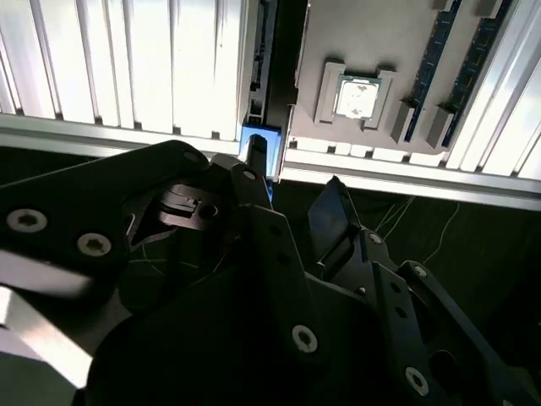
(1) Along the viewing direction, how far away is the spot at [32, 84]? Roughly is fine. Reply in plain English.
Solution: That's 320 mm.
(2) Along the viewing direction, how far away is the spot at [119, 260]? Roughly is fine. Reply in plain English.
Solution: That's 66 mm.
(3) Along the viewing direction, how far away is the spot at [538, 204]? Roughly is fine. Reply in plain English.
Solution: That's 372 mm.
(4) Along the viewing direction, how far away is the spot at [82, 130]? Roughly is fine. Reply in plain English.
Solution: That's 343 mm.
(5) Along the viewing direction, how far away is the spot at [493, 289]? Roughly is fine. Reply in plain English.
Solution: That's 1598 mm.
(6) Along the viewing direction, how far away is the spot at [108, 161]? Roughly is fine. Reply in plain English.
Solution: That's 88 mm.
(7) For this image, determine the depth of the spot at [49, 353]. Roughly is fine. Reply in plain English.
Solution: 65 mm from the camera.
